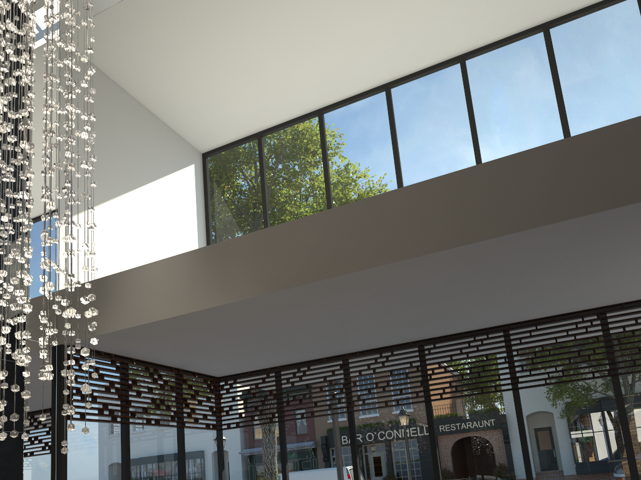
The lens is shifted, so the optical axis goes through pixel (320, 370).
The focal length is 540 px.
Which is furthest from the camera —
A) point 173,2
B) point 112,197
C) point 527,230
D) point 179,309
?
point 112,197

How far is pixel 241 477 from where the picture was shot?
6.41 m

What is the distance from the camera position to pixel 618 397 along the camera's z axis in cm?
489

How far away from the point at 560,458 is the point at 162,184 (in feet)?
17.4

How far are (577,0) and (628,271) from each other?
3.27m

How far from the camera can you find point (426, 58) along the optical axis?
6007mm

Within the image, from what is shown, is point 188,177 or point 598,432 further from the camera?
point 188,177

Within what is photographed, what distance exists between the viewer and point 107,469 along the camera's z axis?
496 cm

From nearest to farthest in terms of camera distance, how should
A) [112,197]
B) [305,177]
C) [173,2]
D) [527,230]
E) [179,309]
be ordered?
[527,230] < [179,309] < [173,2] < [112,197] < [305,177]

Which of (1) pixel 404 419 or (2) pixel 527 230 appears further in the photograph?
(1) pixel 404 419

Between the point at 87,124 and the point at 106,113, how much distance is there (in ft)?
8.52

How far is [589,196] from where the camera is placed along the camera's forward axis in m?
3.06

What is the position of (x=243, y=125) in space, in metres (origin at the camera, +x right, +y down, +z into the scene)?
(-0.97, -3.10, 6.86)

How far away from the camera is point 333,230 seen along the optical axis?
371 centimetres

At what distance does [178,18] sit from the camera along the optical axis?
521 centimetres

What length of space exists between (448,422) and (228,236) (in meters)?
3.69

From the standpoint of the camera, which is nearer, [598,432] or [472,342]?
[598,432]

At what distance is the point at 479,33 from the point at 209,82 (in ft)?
9.77

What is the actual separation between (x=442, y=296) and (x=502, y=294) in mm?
504

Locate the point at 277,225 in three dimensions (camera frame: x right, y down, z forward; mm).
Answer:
(-310, -1041, 3907)

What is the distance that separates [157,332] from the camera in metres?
4.57

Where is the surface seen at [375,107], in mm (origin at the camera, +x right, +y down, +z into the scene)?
(654, -3101, 6372)

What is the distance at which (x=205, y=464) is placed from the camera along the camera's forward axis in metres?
6.30
